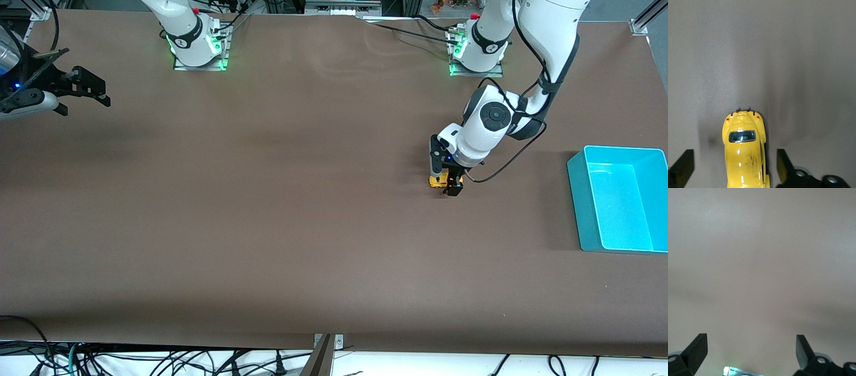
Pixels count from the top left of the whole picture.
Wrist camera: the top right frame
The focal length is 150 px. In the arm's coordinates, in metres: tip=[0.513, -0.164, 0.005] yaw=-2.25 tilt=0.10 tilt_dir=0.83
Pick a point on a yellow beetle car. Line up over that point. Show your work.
Yellow beetle car: pixel (745, 157)
Spot straight below the gripper: (735, 153)
Gap right in the image ≈ 0.012 m
Gap up in the image ≈ 0.004 m
Image right, in the arm's axes = (cos(yaw), sin(yaw)) = (cos(-2.25), sin(-2.25)) = (-0.628, -0.778)
Image up, in the arm's axes = (-sin(yaw), cos(yaw)) = (0.778, -0.628)
Move = gap right × image right + gap up × image up = 0.012 × (-0.628, -0.778) + 0.004 × (0.778, -0.628) = (-0.004, -0.012) m
New position = tip + move = (0.513, -0.164) + (-0.004, -0.012) = (0.509, -0.176) m
Length of the move = √((-0.004)² + (-0.012)²) = 0.013 m
Lined up before moving (within 0.02 m)? 0.013 < 0.02, so yes
